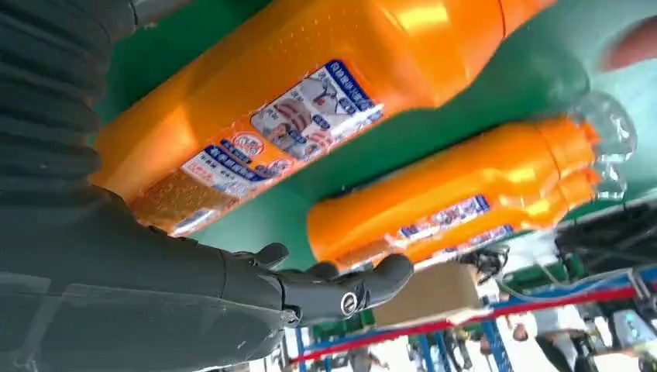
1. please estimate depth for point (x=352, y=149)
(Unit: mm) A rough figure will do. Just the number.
305
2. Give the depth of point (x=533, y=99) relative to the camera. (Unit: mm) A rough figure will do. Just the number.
282
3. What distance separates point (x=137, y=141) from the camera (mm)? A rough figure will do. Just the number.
176
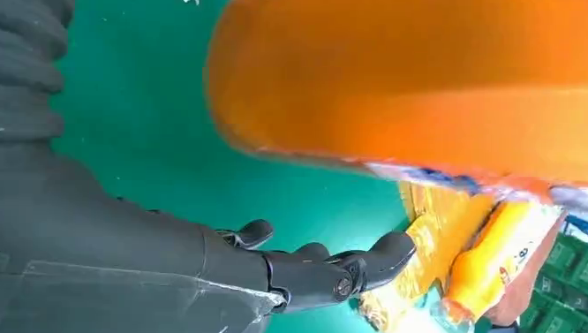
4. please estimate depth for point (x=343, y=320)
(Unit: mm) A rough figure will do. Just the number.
431
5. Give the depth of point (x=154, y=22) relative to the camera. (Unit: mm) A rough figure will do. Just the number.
216
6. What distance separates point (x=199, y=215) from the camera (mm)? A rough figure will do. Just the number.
274
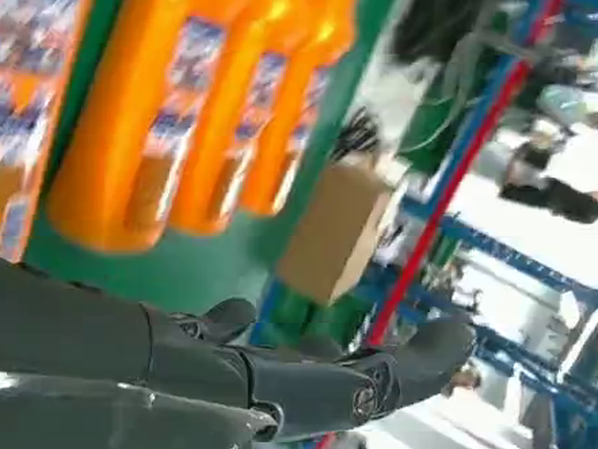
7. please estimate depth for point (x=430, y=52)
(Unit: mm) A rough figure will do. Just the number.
1005
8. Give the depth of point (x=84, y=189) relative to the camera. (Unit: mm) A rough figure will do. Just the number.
409
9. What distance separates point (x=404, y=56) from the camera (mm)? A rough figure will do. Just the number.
1006
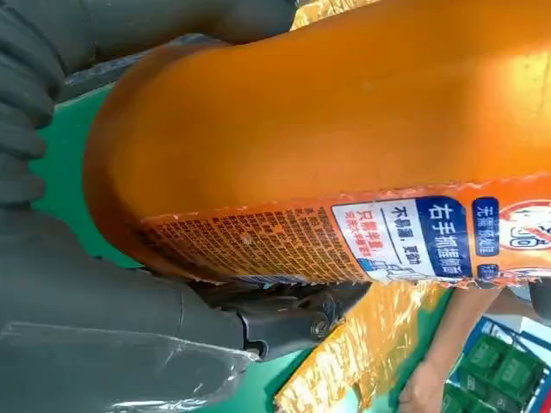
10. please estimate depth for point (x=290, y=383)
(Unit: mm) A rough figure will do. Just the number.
438
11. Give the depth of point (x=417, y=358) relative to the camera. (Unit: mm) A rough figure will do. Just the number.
708
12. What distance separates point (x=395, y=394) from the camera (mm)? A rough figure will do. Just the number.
693
